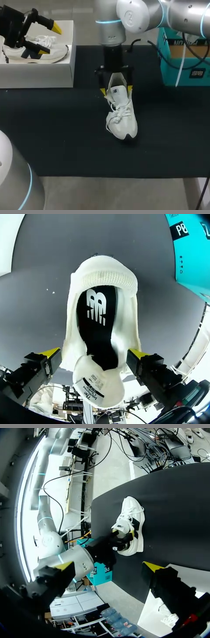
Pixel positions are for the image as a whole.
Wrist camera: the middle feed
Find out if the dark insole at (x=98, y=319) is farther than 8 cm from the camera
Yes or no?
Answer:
yes
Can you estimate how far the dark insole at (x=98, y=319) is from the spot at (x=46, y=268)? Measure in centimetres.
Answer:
approx 13.6 cm
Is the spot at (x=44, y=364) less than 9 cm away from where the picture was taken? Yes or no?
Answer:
yes
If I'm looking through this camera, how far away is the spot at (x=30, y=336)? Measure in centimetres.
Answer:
Around 17.2 cm.
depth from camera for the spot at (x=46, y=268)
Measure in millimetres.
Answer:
It's about 127 mm away.
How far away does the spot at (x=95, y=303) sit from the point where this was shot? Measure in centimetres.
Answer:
About 13.2 cm from the camera.
